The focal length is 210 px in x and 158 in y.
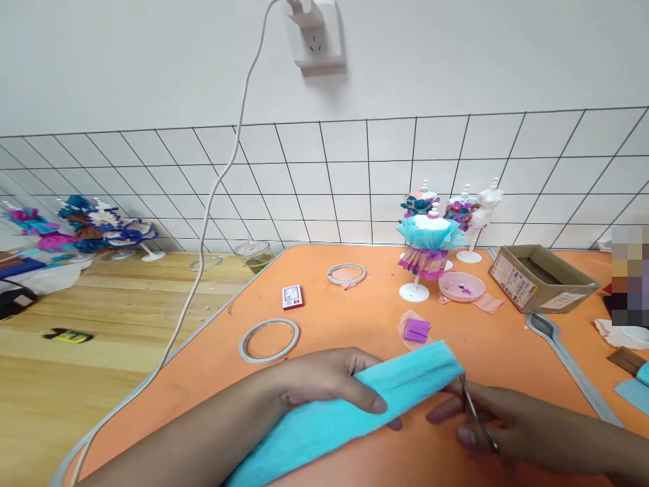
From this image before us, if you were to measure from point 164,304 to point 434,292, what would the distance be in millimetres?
647

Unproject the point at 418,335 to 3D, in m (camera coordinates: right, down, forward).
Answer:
(0.156, 0.205, 0.322)

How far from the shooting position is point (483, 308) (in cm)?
34.5

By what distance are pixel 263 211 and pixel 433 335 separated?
60.5 centimetres

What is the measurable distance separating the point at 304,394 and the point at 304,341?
0.16 m

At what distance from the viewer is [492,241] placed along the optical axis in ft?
1.67

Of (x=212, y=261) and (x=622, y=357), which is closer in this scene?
(x=622, y=357)

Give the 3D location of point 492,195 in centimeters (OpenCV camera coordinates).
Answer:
(34.0, -13.1, 36.8)

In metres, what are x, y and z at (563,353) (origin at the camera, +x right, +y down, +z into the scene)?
(0.358, 0.223, 0.242)

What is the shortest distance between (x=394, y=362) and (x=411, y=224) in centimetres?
23.5

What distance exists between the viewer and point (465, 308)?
1.163ft

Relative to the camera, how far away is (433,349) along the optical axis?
0.653ft

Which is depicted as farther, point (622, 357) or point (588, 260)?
point (588, 260)

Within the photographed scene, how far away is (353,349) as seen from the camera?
0.24m

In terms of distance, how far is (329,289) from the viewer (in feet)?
1.57

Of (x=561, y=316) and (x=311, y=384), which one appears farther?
(x=561, y=316)

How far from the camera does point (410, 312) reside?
354mm

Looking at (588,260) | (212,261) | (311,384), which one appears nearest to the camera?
(311,384)

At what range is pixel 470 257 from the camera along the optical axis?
490 mm

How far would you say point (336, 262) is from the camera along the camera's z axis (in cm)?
58.6

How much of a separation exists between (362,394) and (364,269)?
35.6 centimetres

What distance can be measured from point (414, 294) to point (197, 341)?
1.328 ft

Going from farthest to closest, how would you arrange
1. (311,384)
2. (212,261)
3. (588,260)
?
1. (212,261)
2. (588,260)
3. (311,384)
